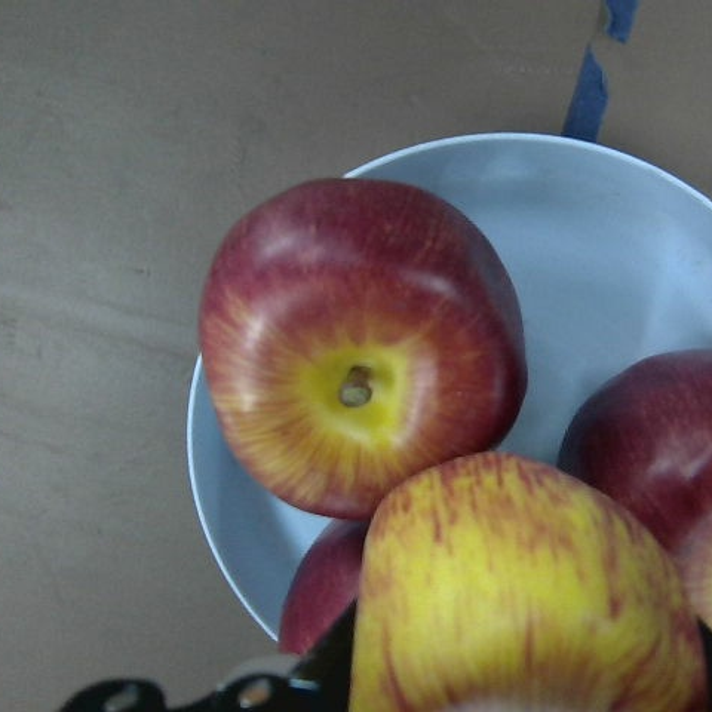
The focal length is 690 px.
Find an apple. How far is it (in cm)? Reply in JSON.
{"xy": [522, 594], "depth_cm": 10.2}
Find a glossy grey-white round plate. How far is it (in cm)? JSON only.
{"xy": [647, 251], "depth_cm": 19.3}
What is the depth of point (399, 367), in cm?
13.9
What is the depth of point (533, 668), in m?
0.10
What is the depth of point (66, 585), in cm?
23.4
